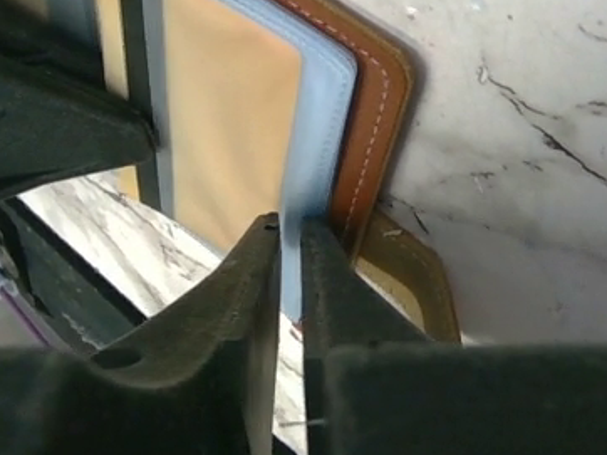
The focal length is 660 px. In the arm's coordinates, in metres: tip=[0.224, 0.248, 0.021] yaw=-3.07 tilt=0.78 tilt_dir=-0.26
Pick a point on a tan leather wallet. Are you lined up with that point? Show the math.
Tan leather wallet: at (396, 261)
Going straight down, the gripper lands at: (300, 224)
Gap right in the picture ≈ 0.024 m
Gap up in the picture ≈ 0.001 m
Picture right, in the arm's axes = (cos(yaw), sin(yaw)) = (cos(-3.07), sin(-3.07)) = (-0.997, -0.072)
Picture up, in the arm's axes = (-sin(yaw), cos(yaw)) = (0.072, -0.997)
Move = gap right × picture right + gap up × picture up = 0.024 × (-0.997, -0.072) + 0.001 × (0.072, -0.997) = (-0.024, -0.003) m
Target = tip + move = (0.224, 0.248) + (-0.024, -0.003) = (0.200, 0.245) m
Distance to move = √((-0.024)² + (-0.003)²) = 0.024 m
Lined up (within 0.02 m)? 0.024 ≥ 0.02, so no
